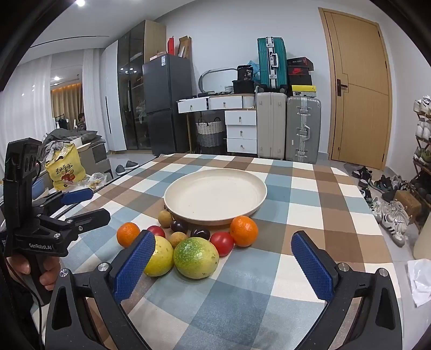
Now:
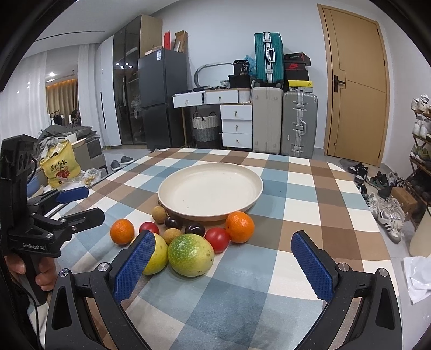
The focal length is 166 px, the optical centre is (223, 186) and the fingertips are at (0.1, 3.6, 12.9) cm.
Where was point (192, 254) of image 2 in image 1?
[197, 257]
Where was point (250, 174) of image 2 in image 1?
[255, 180]
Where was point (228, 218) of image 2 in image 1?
[232, 223]
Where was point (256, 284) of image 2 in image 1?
[259, 287]
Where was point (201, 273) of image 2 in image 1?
[206, 276]
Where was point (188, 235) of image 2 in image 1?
[194, 239]
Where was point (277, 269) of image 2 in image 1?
[280, 272]
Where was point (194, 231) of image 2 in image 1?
[199, 235]
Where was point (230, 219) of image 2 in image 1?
[234, 223]
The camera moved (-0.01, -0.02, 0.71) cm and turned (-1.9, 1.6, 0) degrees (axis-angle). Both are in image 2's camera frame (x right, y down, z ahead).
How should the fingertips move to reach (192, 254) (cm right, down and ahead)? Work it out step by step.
In image 1: (197, 257)
Lens distortion: small
Corrected for the turn = (197, 257) rotated by (1.9, -1.6, 0) degrees = (193, 251)
Disparity in y = 251 − 254 = -3 px, too small to triangulate
Estimated depth ≈ 16.5 cm
Right of the camera ≈ -3.3 cm
Down from the camera ≈ 7.4 cm
From the fingertips = (right, down, depth) − fingertips = (-3.3, 7.4, 16.5) − (0.1, 3.6, 12.9) = (-3.4, 3.8, 3.6) cm
Between the fingers? no
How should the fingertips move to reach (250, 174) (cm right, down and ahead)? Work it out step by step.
In image 1: (255, 180)
Lens distortion: small
Corrected for the turn = (255, 180) rotated by (1.9, -1.6, 0) degrees = (250, 175)
Disparity in y = 175 − 174 = 1 px, too small to triangulate
Estimated depth ≈ 37.6 cm
Right of the camera ≈ 6.4 cm
Down from the camera ≈ -2.6 cm
From the fingertips = (right, down, depth) − fingertips = (6.4, -2.6, 37.6) − (0.1, 3.6, 12.9) = (6.3, -6.2, 24.7) cm
Between the fingers? no
